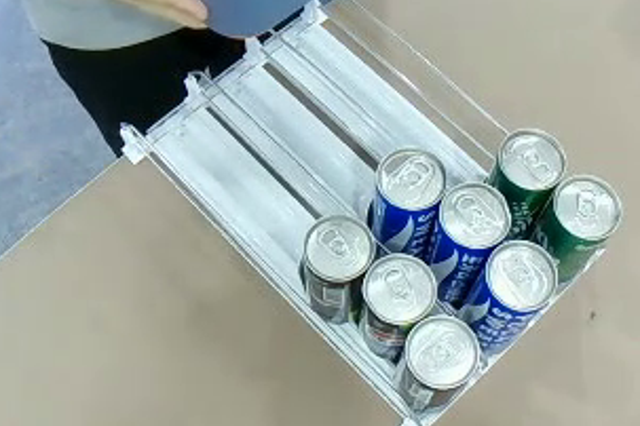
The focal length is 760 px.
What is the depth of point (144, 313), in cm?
64.7
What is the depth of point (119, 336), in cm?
64.1
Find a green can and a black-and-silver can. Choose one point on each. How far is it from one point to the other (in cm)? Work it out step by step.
Green can: at (584, 214), depth ≈ 53.3 cm
Black-and-silver can: at (402, 283), depth ≈ 52.9 cm
Difference in the image plane ≈ 14.2 cm
Depth difference = 53.3 - 52.9 = 0.4 cm
Total distance = √(difference in the image plane² + depth difference²) = √(14.2² + 0.4²) = 14.2 cm
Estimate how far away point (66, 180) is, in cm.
165.9
